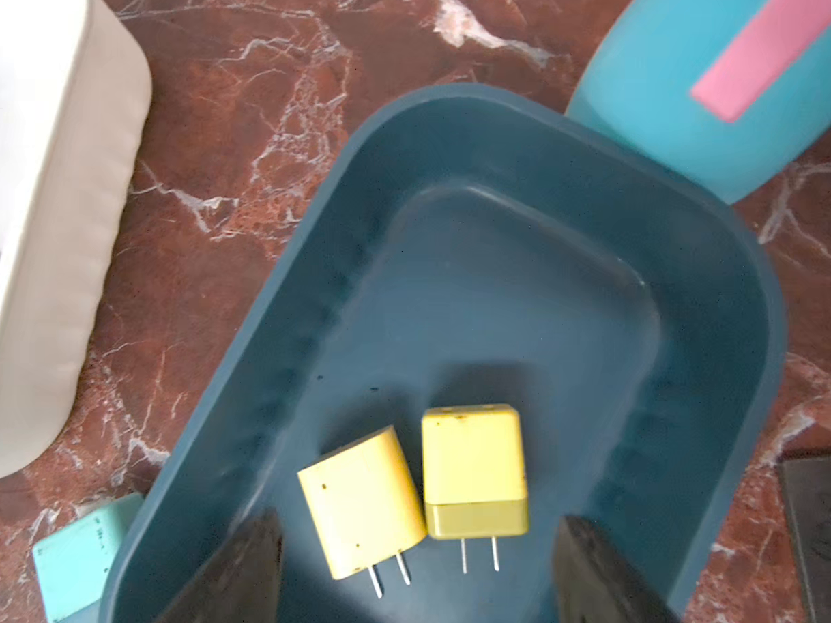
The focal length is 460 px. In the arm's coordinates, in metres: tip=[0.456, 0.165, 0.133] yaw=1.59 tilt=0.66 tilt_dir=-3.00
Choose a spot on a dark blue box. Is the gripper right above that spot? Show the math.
Dark blue box: pixel (480, 301)
Going straight down, the gripper lands at: (436, 453)
Error right in the image ≈ 0.020 m
Error up in the image ≈ 0.062 m
Image right, in the arm's axes = (cos(yaw), sin(yaw)) = (cos(1.59), sin(1.59)) = (-0.019, 1.000)
Image up, in the arm's axes = (-sin(yaw), cos(yaw)) = (-1.000, -0.019)
Move = error right · image right + error up · image up = 0.020 · (-0.019, 1.000) + 0.062 · (-1.000, -0.019) = (-0.062, 0.019) m
Goal = tip + move = (0.456, 0.165) + (-0.062, 0.019) = (0.394, 0.184) m
Distance to move = √((-0.062)² + 0.019²) = 0.065 m
Lined up (within 0.02 m)? 0.065 ≥ 0.02, so no
